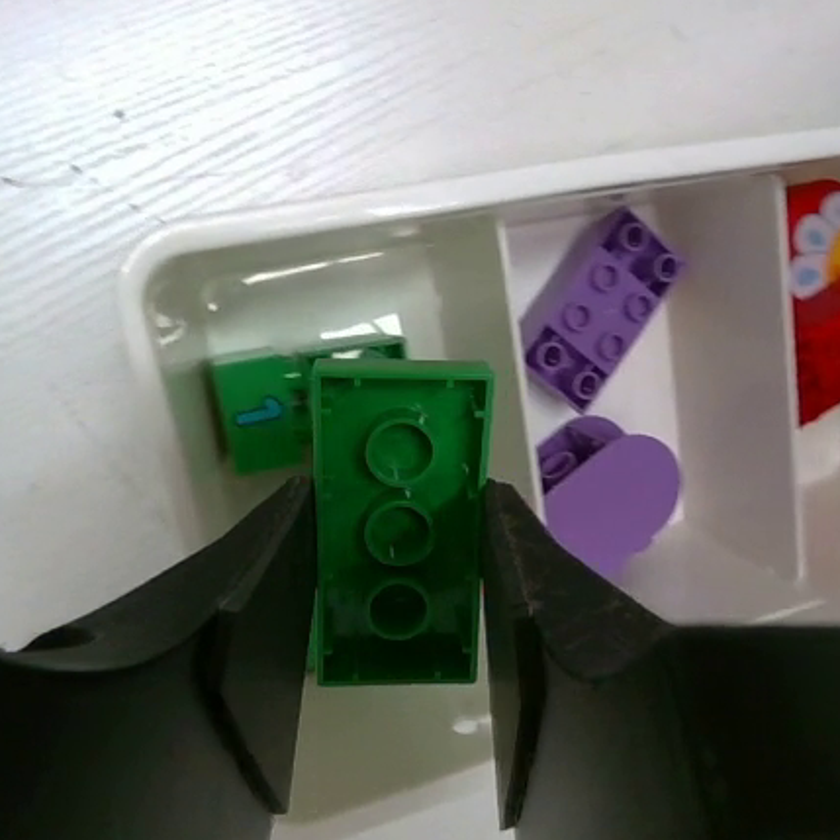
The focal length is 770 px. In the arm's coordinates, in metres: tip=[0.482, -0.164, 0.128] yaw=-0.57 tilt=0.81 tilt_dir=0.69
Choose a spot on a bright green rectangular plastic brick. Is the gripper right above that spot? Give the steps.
Bright green rectangular plastic brick: at (400, 425)
Where the gripper would land: (400, 499)
Offset right in the image ≈ -0.003 m
Offset up in the image ≈ 0.016 m
Image right, in the arm's axes = (cos(yaw), sin(yaw)) = (cos(-0.57), sin(-0.57)) = (0.842, -0.540)
Image up, in the arm's axes = (-sin(yaw), cos(yaw)) = (0.540, 0.842)
Move = offset right * image right + offset up * image up = -0.003 * (0.842, -0.540) + 0.016 * (0.540, 0.842) = (0.006, 0.015) m
New position = tip + move = (0.482, -0.164) + (0.006, 0.015) = (0.488, -0.149) m
Distance to move = sqrt(0.006^2 + 0.015^2) = 0.016 m
Lined up (within 0.02 m)? 0.016 < 0.02, so yes
